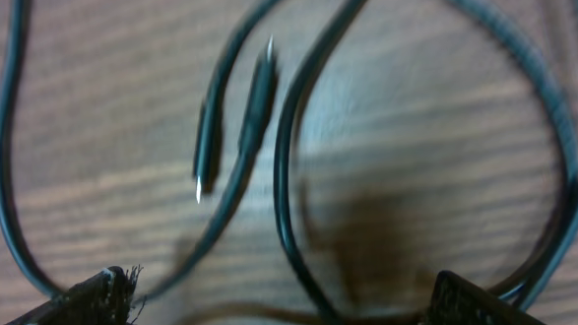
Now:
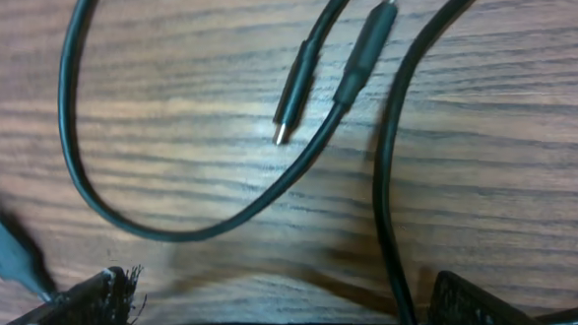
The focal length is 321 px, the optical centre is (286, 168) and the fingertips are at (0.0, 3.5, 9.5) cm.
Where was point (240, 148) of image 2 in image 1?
[172, 207]
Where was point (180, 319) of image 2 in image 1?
out of view
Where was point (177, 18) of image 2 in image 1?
[91, 103]
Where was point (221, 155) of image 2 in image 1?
[156, 217]
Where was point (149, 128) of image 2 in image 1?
[85, 207]
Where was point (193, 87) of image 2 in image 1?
[118, 161]
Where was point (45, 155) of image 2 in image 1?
out of view
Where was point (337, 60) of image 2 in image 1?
[237, 110]
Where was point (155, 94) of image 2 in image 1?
[84, 174]
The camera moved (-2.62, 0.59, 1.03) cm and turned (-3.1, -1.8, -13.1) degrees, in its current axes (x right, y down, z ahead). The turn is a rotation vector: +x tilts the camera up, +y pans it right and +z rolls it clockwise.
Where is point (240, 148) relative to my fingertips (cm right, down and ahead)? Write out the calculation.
Same point in image 1: (172, 207)
Lens distortion: small
With the camera's turn undone = (172, 207) rotated by (3.1, 1.8, 13.1) degrees = (180, 164)
Disparity in x = 180 - 240 = -60 px
Pixels from centre = 180 - 286 = -106 px
Depth = (focal length * move right - pixels from centre * move ahead) / disparity = (321 * (-2.62) - (-106) * 1.03) / (-60) = (-841.02 - (-109.18)) / (-60) = -731.84 / (-60) = 12.2 cm
Right of the camera = (x - centre x) * depth / focal length = (240 - 286) * 12.2 / 321 = -1.7 cm
Down from the camera = (y - centre y) * depth / focal length = (148 - 168) * 12.2 / 321 = -0.8 cm
From the fingertips = (right, down, depth) - fingertips = (-1.7, -0.8, 12.2) - (0.0, 3.5, 9.5) = (-1.7, -4.3, 2.7) cm
If I closed now, would that point be between the fingertips? no
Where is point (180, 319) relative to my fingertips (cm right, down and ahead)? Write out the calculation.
Same point in image 1: out of view, so can't triangulate
Estimated depth ≈ 12.3 cm
Right of the camera = (x - centre x) * depth / focal length = (180 - 286) * 12.3 / 321 = -4.1 cm
Down from the camera = (y - centre y) * depth / focal length = (319 - 168) * 12.3 / 321 = 5.8 cm
From the fingertips = (right, down, depth) - fingertips = (-4.1, 5.8, 12.3) - (0.0, 3.5, 9.5) = (-4.1, 2.3, 2.8) cm
If I closed now, would that point be between the fingertips? no
